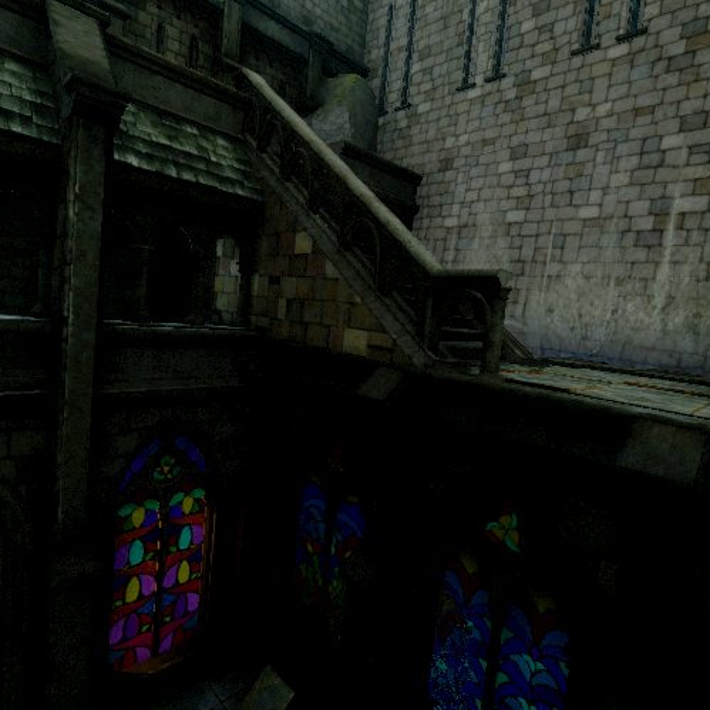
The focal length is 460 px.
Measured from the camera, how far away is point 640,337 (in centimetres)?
886

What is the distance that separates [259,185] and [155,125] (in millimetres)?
1940

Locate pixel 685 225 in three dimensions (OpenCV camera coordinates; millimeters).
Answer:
(6349, -2507, 8521)

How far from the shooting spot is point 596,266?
9.57m

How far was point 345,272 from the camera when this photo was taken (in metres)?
6.96

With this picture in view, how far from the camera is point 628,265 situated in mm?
9140

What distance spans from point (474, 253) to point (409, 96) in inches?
238

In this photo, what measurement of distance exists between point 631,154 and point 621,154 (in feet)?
0.66

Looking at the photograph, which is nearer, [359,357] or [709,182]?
[359,357]

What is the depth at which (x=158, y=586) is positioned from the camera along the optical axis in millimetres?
8134

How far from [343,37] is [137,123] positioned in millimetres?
10264

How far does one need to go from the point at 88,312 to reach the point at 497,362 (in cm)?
550

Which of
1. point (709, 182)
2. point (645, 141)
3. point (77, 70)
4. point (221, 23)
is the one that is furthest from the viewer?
point (221, 23)

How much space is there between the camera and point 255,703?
783cm

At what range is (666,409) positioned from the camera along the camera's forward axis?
4343 millimetres

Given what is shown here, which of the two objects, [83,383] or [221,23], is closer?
[83,383]

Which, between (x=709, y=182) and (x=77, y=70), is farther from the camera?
(x=709, y=182)

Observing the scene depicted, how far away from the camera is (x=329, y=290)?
719cm

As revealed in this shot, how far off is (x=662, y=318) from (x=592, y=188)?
3244mm

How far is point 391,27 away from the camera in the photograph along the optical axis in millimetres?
14364

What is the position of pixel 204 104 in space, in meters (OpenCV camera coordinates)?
(-2.89, -4.84, 8.66)

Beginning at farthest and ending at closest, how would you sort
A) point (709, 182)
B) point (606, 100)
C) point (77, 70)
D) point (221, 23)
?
point (221, 23), point (606, 100), point (709, 182), point (77, 70)

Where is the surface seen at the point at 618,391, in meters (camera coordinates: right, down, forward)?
(3.11, 0.42, 5.31)
